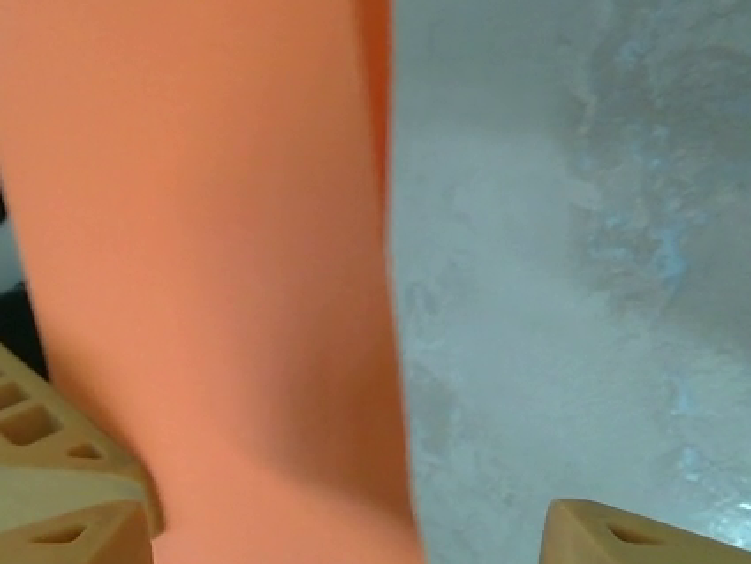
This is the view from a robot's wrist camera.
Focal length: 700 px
How far ahead, along the approach direction, is the orange sheet seen at (262, 381) from the gripper fingers? Measure in centimeters. Roughly is fine. 2
how far up or down should you move the gripper, in its own frame, to line up on the orange sheet seen at (262, 381)? Measure in centimeters. Roughly is fine. Count down as positive. -1
So is the orange sheet seen at (262, 381) left of the fingers, or right of them? left
